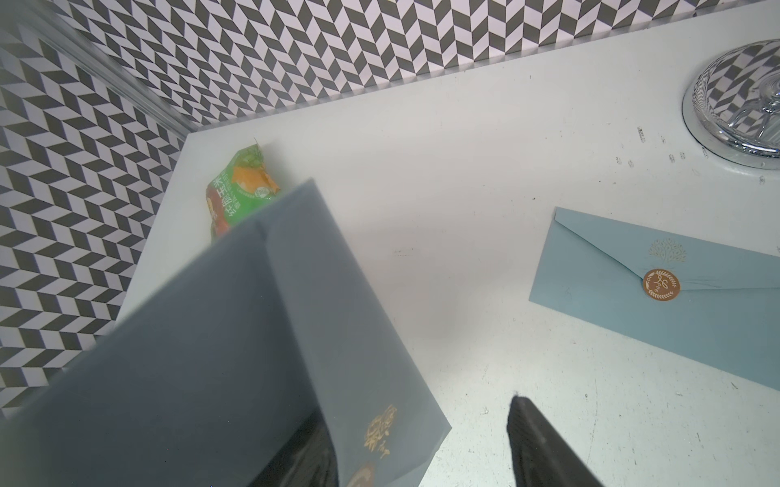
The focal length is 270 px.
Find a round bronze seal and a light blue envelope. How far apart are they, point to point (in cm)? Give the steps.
Round bronze seal: at (659, 285), depth ≈ 26.3 cm
Light blue envelope: at (719, 325), depth ≈ 24.1 cm
Gap across the image ≈ 4.6 cm
Depth gap = 26.3 - 24.1 = 2.2 cm
Distance = √(gap across the image² + depth gap²) = √(4.6² + 2.2²) = 5.1 cm
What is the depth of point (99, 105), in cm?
47.1
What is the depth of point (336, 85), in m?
0.475
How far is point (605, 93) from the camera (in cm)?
34.8
